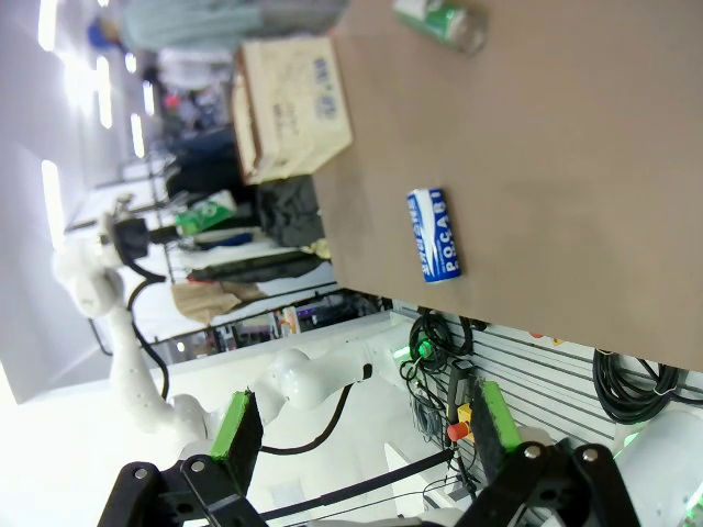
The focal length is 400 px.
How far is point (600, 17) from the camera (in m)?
0.245
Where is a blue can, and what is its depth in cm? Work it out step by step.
Pixel: (439, 233)
Edge pixels: (424, 189), (442, 280)
Size in pixels = sqrt((442 - 424)^2 + (280 - 189)^2) = 93 px
True size ≈ 13.0 cm
Distance = focal length * true size / size in pixels = 400 * 13.0 / 93 = 55.9 cm
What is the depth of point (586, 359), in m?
0.529
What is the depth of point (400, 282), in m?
0.777
